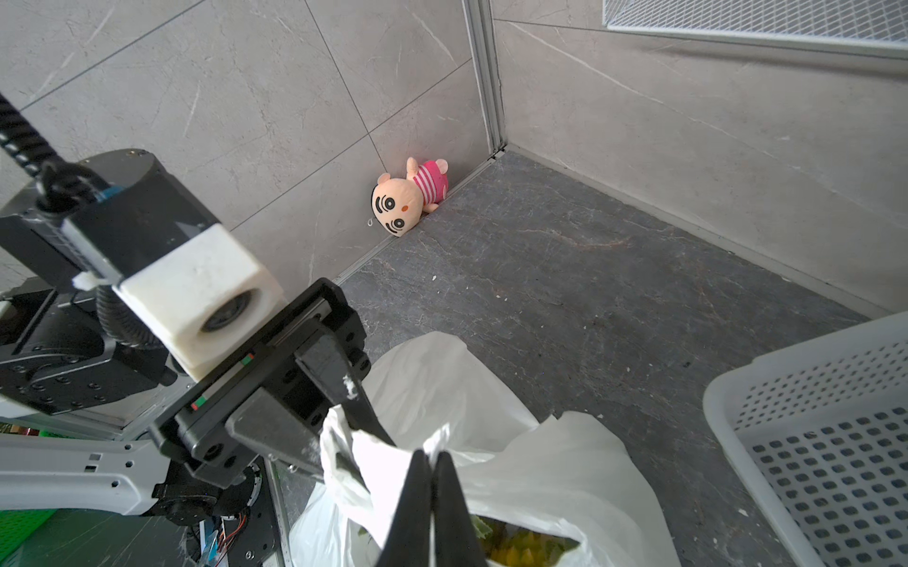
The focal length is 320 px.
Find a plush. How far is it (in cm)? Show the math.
Location: (408, 197)
Opposite edges: (376, 217), (446, 162)
Apparent size = √((446 - 376)² + (217 - 162)²) = 89 px
True size ≈ 18.7 cm
Distance from the camera = focal length · true size / apparent size = 320 · 18.7 / 89 = 67.2 cm
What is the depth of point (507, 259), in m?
0.564
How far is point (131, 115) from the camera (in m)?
0.438
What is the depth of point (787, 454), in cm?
31.4
